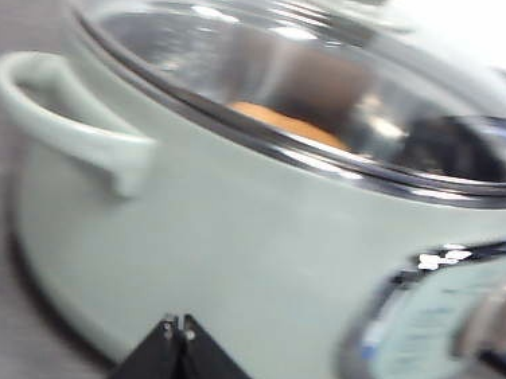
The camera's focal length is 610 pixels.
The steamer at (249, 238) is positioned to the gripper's right.
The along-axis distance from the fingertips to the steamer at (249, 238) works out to 83 millimeters.
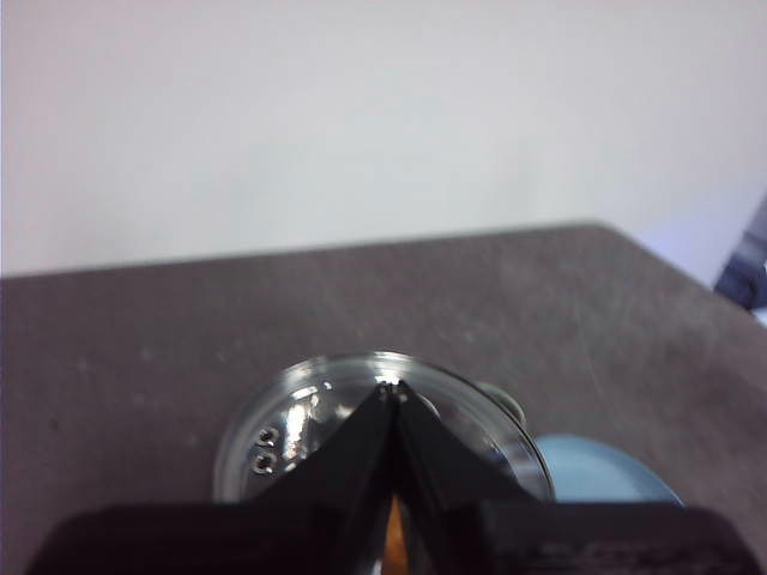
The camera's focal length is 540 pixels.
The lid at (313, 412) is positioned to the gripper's left.
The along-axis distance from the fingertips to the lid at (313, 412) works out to 266 millimeters.
